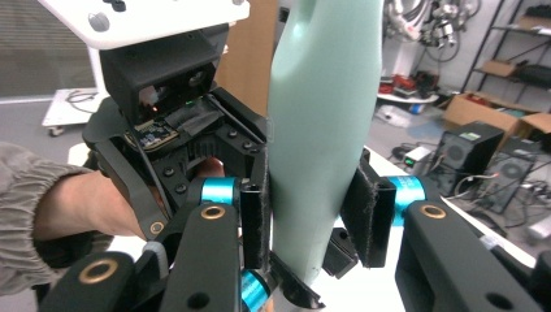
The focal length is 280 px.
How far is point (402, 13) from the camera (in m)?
2.467
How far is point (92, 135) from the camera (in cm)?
13.3
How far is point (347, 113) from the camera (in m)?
0.068
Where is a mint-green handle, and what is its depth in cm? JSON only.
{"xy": [326, 66], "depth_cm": 6.2}
